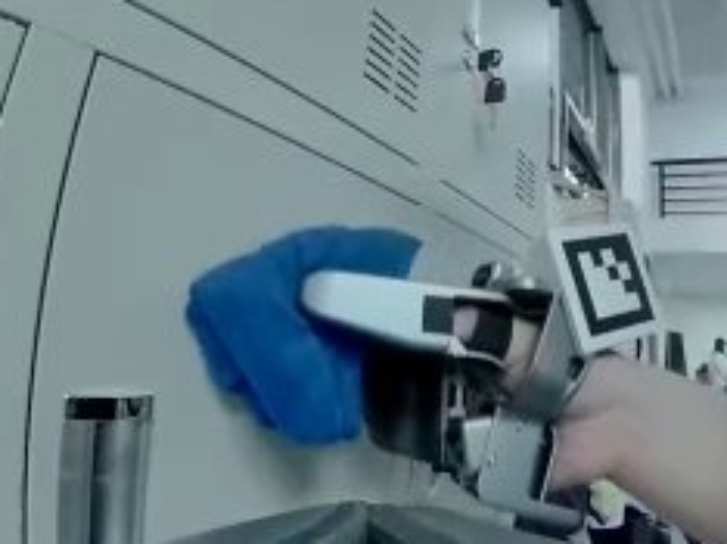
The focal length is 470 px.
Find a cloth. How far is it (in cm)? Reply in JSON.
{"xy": [284, 334], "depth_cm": 21.7}
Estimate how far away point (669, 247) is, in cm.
481.9
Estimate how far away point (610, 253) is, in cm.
23.6
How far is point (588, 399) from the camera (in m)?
0.222
